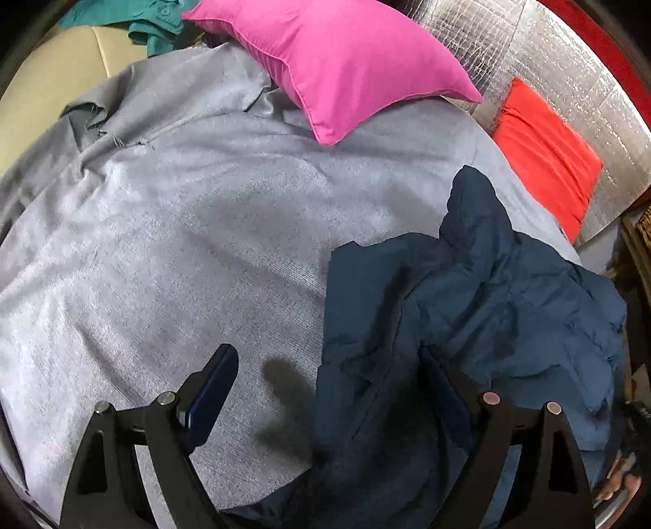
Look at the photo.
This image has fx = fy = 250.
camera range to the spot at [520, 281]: 13 cm.
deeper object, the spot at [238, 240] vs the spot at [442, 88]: The spot at [442, 88].
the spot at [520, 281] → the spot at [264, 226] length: 18 cm.
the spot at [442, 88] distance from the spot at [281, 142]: 25 cm.
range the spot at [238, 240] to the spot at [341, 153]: 14 cm.
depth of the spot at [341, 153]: 22 cm.
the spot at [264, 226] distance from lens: 17 cm.
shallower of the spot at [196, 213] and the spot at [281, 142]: The spot at [196, 213].
